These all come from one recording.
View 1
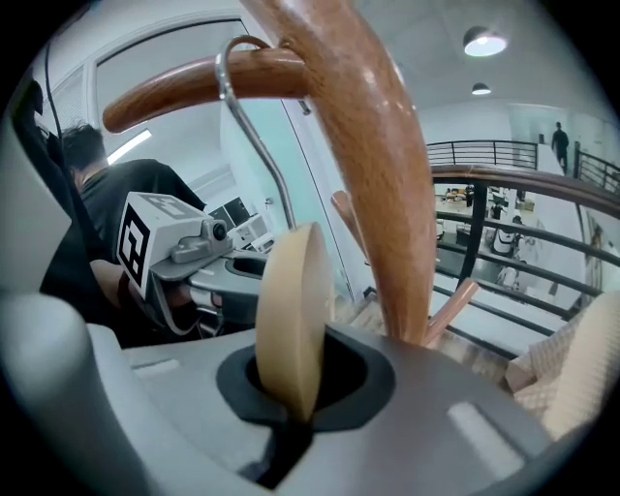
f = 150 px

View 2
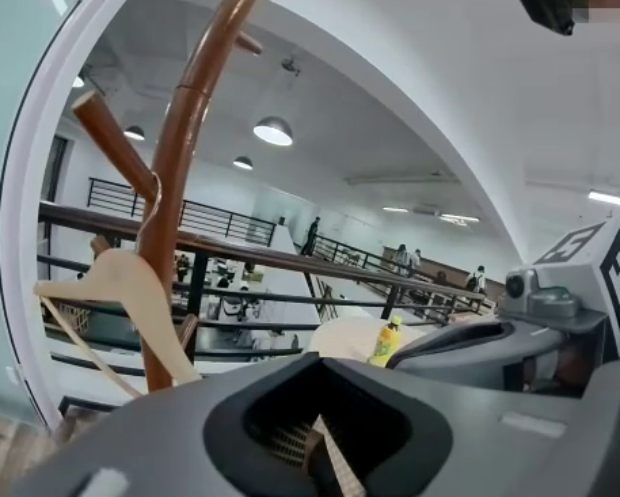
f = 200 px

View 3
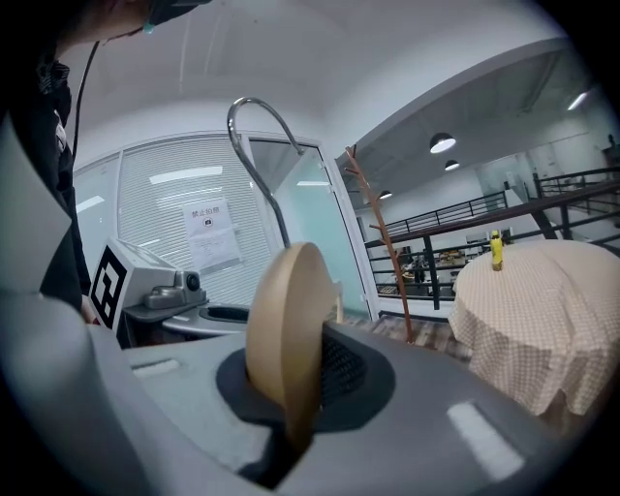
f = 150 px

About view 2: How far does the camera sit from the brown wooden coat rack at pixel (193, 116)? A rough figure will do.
Around 15 centimeters
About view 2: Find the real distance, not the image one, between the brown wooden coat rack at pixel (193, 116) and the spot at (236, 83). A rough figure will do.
Around 457 centimeters
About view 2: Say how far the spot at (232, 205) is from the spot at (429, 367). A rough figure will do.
Around 669 centimeters
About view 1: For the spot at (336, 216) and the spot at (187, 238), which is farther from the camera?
The spot at (336, 216)
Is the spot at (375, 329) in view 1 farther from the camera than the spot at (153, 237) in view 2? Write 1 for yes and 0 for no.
1
